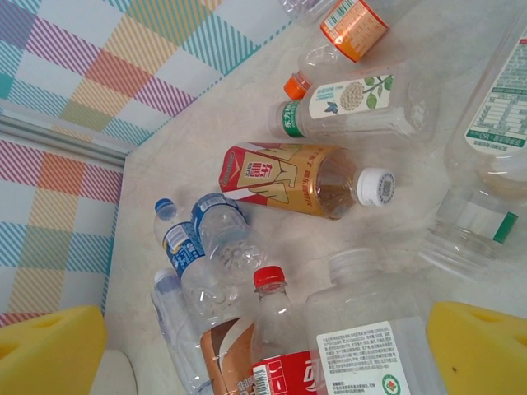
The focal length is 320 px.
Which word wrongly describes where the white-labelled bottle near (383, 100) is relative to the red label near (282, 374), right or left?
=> left
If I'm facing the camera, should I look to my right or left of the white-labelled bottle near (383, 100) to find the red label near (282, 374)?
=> right
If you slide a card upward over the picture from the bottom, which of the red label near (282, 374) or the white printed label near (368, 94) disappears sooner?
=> the red label
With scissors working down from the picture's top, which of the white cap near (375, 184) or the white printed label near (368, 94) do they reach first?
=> the white printed label
